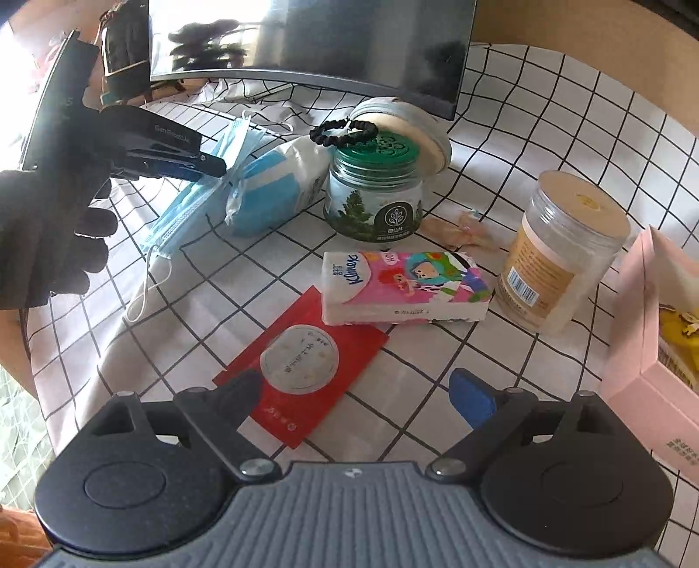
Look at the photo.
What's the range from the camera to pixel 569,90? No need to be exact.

256 millimetres

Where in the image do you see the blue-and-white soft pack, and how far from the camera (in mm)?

280,184, 234 millimetres

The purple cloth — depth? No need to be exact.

There isn't a purple cloth in this view.

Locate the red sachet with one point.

302,363

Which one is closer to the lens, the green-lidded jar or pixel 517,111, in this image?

The green-lidded jar

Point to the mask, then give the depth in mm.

197,197, 253 millimetres

